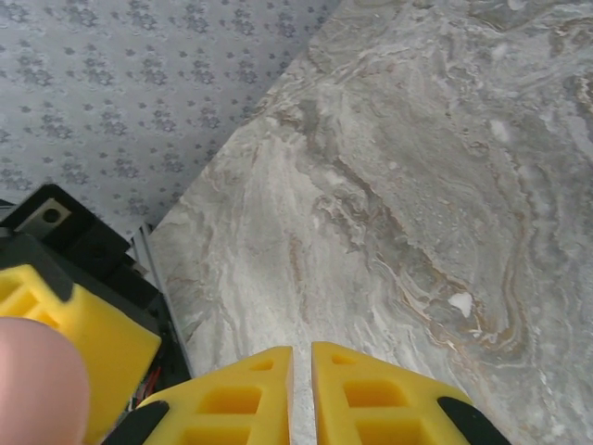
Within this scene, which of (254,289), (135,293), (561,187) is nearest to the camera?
(135,293)

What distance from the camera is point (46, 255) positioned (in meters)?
0.105

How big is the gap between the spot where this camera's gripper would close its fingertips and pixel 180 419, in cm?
4.1

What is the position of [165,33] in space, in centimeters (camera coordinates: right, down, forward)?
(-22.5, -31.8, 60.7)

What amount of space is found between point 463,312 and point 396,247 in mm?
93

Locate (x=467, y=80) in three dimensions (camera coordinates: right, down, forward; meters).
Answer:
(0.194, -0.163, 0.412)

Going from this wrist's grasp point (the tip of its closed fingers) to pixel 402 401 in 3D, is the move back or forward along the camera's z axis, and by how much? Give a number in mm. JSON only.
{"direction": "back", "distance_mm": 27}

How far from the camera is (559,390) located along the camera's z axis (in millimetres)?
248

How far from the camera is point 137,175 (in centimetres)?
70.4

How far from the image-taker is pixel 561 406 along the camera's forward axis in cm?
24.3

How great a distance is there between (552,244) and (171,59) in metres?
0.626

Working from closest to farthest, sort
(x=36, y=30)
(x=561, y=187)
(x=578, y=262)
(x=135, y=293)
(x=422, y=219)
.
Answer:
(x=135, y=293) < (x=578, y=262) < (x=561, y=187) < (x=422, y=219) < (x=36, y=30)

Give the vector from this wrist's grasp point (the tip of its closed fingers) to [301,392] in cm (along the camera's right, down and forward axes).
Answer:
(0.2, 13.7, 27.2)

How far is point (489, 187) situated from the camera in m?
0.342

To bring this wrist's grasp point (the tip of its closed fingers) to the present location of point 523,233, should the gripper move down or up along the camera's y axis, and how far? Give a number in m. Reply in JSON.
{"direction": "up", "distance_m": 0.026}

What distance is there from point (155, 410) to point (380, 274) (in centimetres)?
32.8

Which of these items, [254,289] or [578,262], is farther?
[254,289]

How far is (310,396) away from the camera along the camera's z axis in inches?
14.10

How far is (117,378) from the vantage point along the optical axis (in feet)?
0.321

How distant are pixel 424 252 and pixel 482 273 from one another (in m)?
0.056

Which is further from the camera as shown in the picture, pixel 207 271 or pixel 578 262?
pixel 207 271

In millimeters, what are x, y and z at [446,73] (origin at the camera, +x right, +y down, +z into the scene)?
(179, -180, 435)

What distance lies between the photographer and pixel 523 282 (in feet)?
0.951

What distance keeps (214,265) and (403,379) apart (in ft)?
1.635

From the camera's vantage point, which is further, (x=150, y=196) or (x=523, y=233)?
(x=150, y=196)

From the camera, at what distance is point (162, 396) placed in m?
0.066

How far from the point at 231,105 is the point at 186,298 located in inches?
15.46
